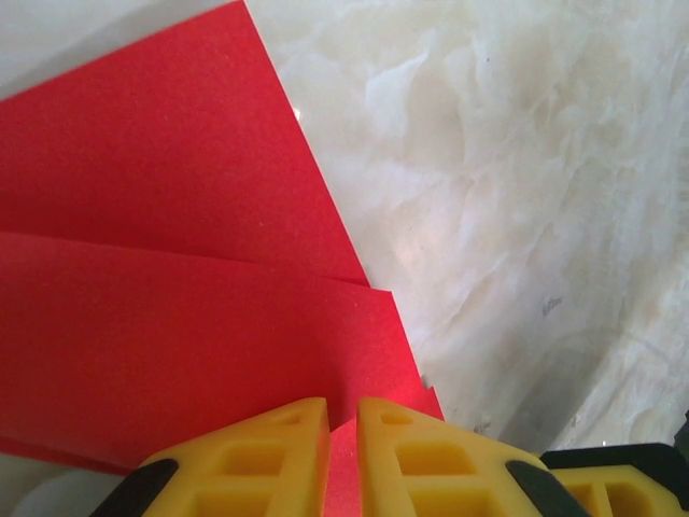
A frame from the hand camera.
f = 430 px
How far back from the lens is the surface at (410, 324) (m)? 0.108 m
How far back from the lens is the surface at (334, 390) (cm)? 9.3 cm
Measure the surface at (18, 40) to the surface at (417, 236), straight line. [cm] 8.1 cm
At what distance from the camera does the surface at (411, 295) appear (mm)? 106 mm
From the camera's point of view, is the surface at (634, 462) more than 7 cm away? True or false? true
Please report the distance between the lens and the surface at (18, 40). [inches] 2.1 in
